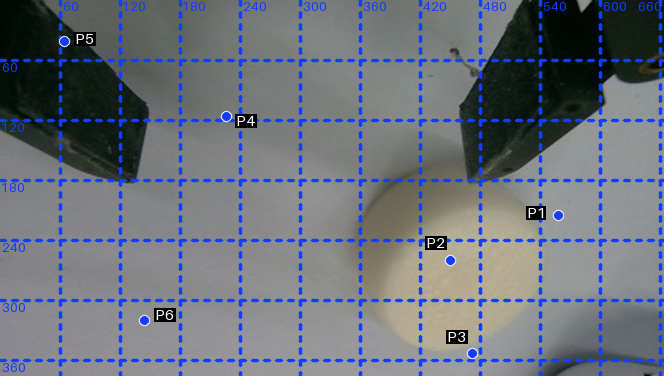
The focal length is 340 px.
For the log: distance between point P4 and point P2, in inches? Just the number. 3.4
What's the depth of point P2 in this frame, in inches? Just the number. 4.3
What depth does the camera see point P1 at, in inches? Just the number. 6.1
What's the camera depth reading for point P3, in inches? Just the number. 7.2
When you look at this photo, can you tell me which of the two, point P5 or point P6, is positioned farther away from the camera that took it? point P6
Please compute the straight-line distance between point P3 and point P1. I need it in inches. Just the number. 3.4
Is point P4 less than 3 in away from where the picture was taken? no
